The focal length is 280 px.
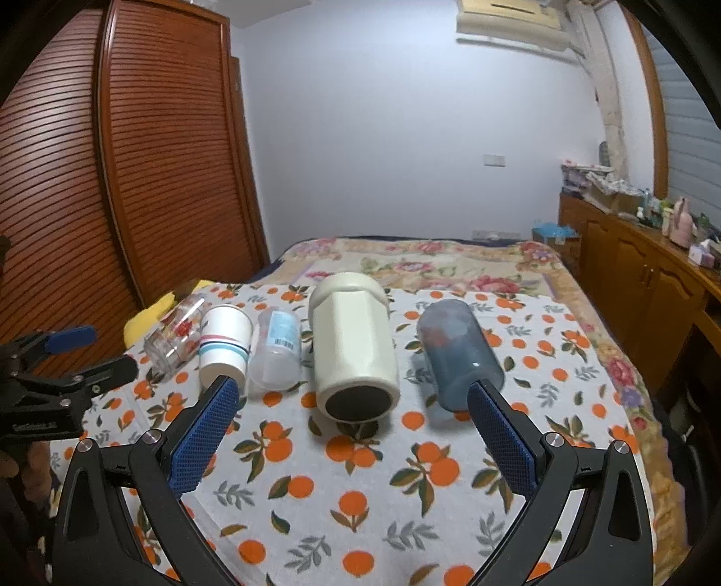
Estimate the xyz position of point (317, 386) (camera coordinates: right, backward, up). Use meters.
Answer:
(-0.028, -0.210, -0.069)

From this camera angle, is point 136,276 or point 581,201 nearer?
point 136,276

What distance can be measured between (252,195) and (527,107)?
6.723 feet

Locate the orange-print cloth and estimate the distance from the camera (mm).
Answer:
(361, 473), 188 mm

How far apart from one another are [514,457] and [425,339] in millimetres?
200

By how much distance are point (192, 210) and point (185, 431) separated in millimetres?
1102

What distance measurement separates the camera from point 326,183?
208.5 centimetres

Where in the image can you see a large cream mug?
[354, 350]

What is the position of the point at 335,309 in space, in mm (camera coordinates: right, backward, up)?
(-17, -256, -9)

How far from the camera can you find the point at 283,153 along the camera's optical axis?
201.2 cm

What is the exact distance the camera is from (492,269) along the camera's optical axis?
106.7cm

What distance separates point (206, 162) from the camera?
95.3 centimetres

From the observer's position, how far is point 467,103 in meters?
1.53

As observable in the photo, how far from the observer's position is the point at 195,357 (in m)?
0.33

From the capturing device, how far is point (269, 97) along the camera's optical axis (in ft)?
5.80

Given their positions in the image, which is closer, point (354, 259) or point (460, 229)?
point (354, 259)

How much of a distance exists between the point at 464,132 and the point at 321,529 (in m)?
2.21

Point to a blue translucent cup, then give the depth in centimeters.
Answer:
(460, 354), 21.7 centimeters

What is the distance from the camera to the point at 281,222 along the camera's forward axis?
233.7 cm

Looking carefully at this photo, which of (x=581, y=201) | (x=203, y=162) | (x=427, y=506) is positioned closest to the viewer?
(x=427, y=506)
